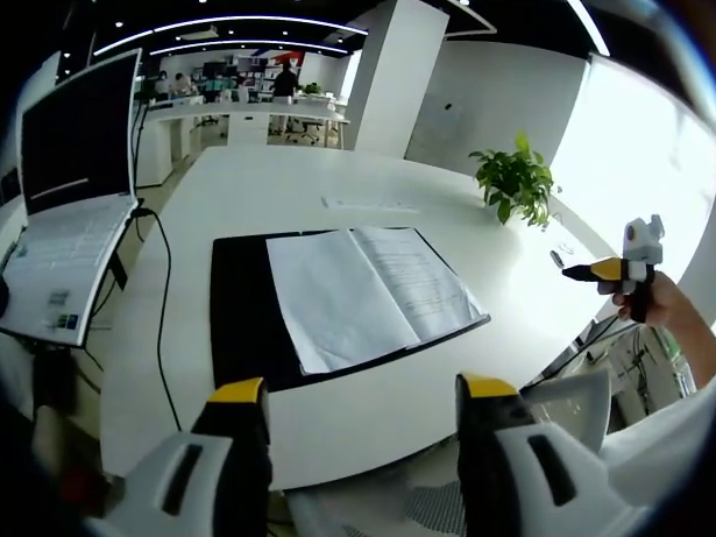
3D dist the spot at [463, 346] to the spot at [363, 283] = 8 inches
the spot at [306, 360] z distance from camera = 12 inches
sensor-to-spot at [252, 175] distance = 27 inches
